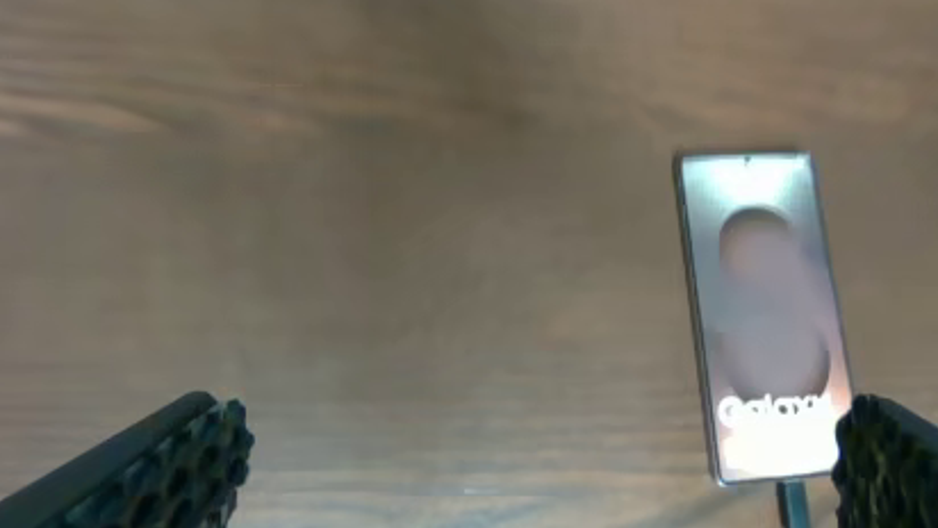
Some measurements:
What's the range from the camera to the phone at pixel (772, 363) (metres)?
0.369
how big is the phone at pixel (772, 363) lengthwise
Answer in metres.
0.163
